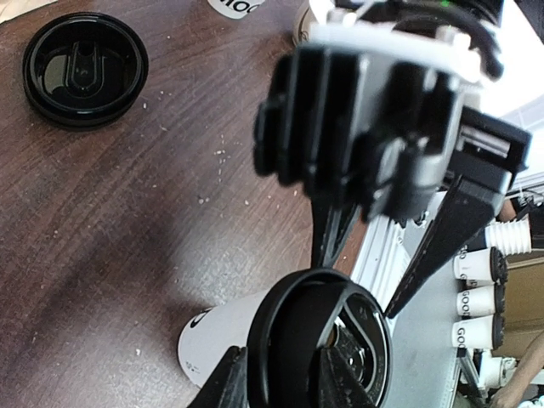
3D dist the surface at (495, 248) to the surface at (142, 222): 73 cm
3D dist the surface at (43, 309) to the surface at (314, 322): 16 cm
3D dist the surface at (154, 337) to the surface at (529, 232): 80 cm
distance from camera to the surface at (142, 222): 18 cm
